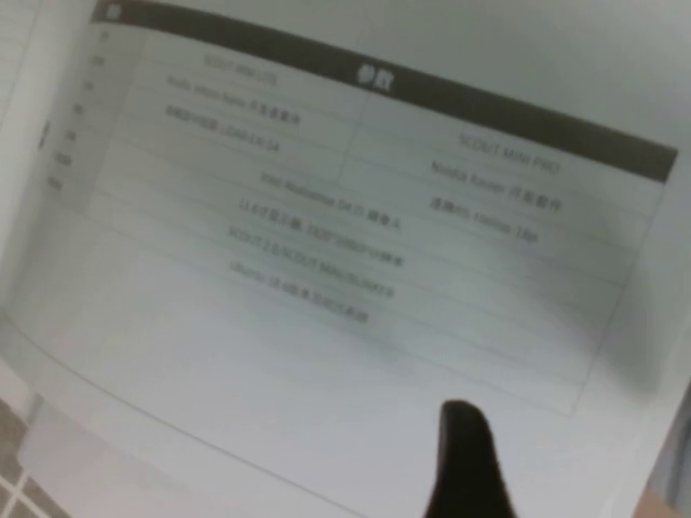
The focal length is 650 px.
The range from the camera to the point at (118, 400) is 0.179 metres.
The range from the camera to the point at (390, 207) is 0.153 metres.
The range from the camera to the point at (240, 404) is 0.166 metres.
The range from the camera to the point at (50, 316) is 0.190 metres.
The range from the camera to the point at (54, 480) is 0.199 metres.
